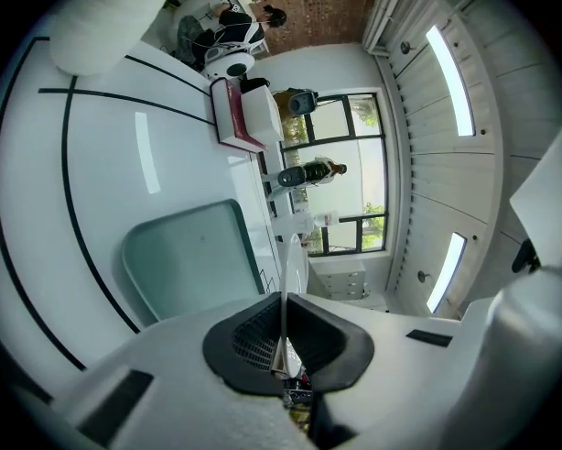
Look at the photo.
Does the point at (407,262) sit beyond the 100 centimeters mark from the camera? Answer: yes
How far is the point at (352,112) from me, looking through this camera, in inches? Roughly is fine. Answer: 85 inches.
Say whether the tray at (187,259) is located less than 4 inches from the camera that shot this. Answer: no
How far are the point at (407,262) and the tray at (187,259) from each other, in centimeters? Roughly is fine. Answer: Around 380 centimeters.
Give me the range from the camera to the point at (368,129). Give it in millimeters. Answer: Roughly 2206 millimeters.
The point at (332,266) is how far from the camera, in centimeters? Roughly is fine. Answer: Estimated at 295 centimeters.
